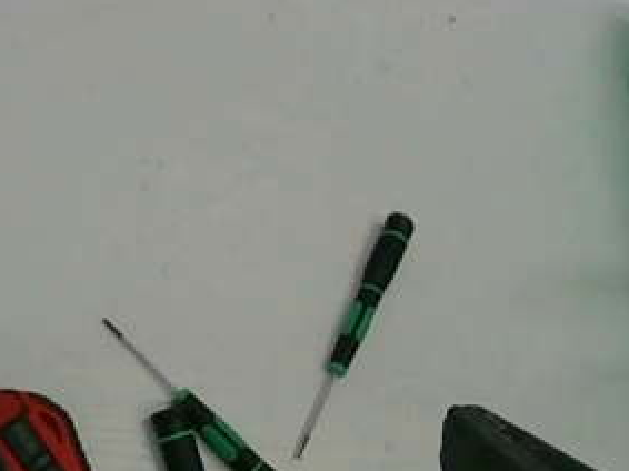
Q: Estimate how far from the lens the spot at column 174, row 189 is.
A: Around 440 mm.
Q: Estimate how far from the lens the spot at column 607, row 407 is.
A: Around 508 mm.
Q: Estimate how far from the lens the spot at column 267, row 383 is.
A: Around 420 mm.
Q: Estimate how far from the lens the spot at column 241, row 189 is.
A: Around 457 mm.
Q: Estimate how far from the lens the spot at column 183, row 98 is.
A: Around 463 mm.
